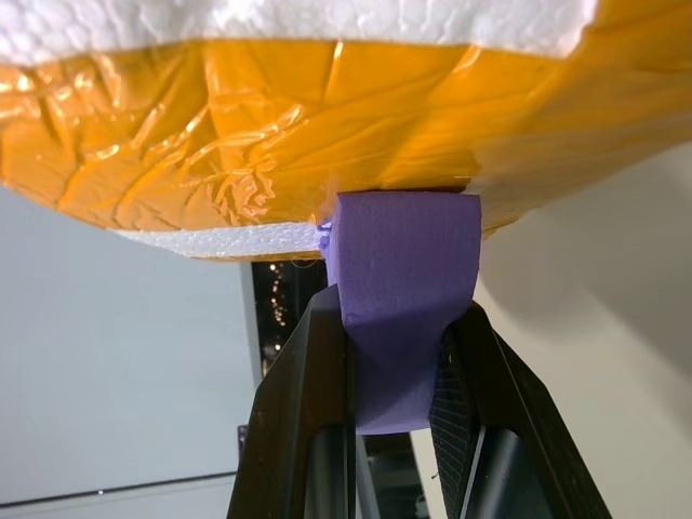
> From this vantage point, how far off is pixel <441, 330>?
3.0in.
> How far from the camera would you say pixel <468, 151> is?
2.4in.
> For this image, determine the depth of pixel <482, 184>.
2.8in.
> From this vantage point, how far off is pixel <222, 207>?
3.1in.
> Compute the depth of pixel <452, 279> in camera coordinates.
2.8in.
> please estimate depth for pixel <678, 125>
2.4in.
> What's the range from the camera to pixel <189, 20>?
1.6in.
